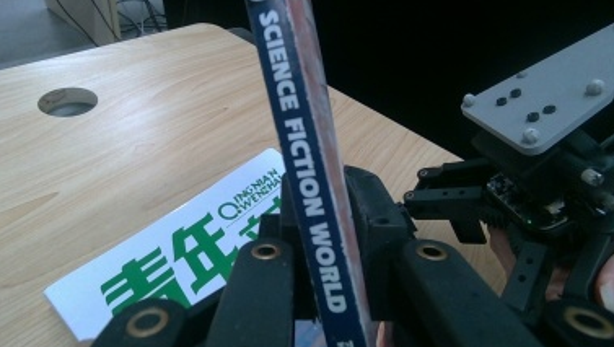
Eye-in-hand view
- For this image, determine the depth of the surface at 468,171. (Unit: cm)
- 22.4 cm
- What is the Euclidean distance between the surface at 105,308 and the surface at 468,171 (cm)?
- 22.5 cm
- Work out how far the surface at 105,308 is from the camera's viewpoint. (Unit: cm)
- 18.3 cm
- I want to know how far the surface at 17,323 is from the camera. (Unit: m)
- 0.184 m
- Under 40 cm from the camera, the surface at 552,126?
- Yes
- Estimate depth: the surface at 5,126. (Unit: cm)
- 28.4 cm
